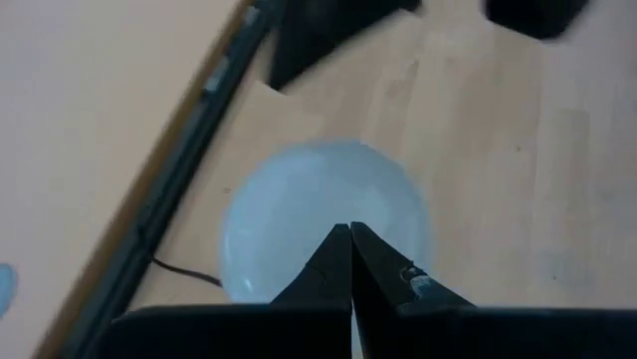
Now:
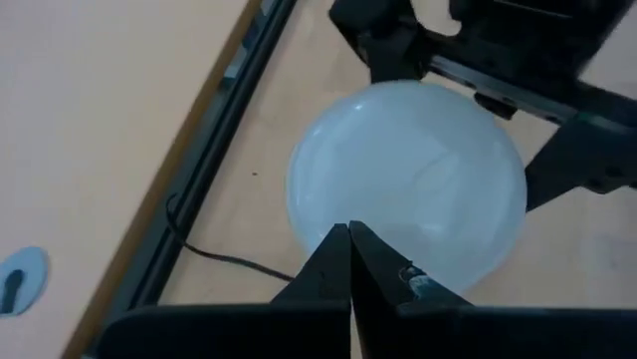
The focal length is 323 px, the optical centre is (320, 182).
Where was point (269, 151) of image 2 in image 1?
[240, 168]
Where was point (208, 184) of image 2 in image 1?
[180, 200]
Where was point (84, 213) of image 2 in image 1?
[54, 226]
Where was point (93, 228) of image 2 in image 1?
[62, 242]
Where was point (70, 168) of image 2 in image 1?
[42, 180]
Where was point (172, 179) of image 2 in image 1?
[145, 193]
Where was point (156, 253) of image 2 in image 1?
[124, 267]
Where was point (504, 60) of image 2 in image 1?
moved
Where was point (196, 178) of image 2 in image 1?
[168, 193]
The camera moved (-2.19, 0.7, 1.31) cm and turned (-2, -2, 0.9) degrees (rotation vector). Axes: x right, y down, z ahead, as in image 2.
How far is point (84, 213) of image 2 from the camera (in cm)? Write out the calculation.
In image 1: (54, 226)
Lens distortion: small
Corrected for the turn = (54, 226) rotated by (2, 2, -0.9) degrees = (74, 217)
Parallax in x = 74 - 84 = -10 px
Pixels from centre = 74 - 320 = -246 px
Depth = (focal length * move right - pixels from centre * move ahead) / parallax = (323 * (-2.19) - (-246) * 1.31) / (-10) = (-707.37 - (-322.26)) / (-10) = -385.11 / (-10) = 38.5 cm
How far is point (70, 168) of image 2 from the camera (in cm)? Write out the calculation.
In image 1: (42, 180)
Lens distortion: small
Corrected for the turn = (42, 180) rotated by (2, 2, -0.9) degrees = (61, 173)
Parallax in x = 61 - 70 = -9 px, too small to triangulate
Estimated depth: about 41.8 cm
